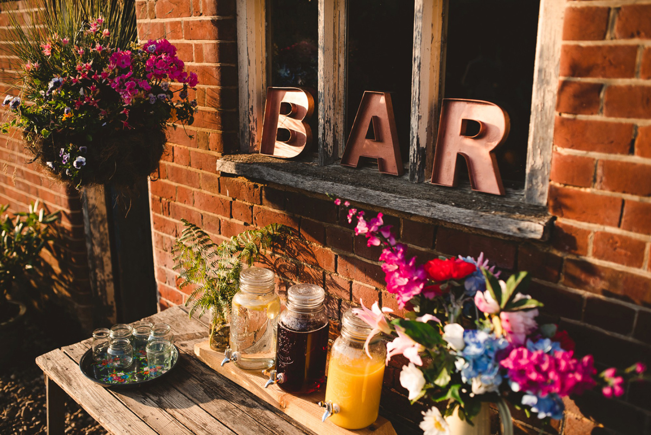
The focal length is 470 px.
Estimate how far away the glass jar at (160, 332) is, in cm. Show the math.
Opposite edges: (149, 335), (173, 335)
Actual size ≈ 9.9 cm
Apparent size = 173 - 149 = 24 px
Depth = focal length * actual size / apparent size = 470 * 9.9 / 24 = 193.9 cm
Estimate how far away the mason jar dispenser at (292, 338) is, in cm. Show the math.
Opposite edges: (315, 284), (292, 393)
Actual size ≈ 37.2 cm
Apparent size = sqrt((315 - 292)^2 + (393 - 284)^2) = 111 px
Depth = focal length * actual size / apparent size = 470 * 37.2 / 111 = 157.5 cm
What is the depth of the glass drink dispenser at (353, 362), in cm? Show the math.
Opposite edges: (358, 308), (341, 426)
Actual size ≈ 36.6 cm
Apparent size = sqrt((358 - 341)^2 + (426 - 308)^2) = 119 px
Depth = focal length * actual size / apparent size = 470 * 36.6 / 119 = 144.6 cm
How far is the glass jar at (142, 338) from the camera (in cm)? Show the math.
Opposite edges: (146, 321), (137, 355)
Actual size ≈ 14.6 cm
Apparent size = sqrt((146 - 137)^2 + (355 - 321)^2) = 35 px
Depth = focal length * actual size / apparent size = 470 * 14.6 / 35 = 196.1 cm
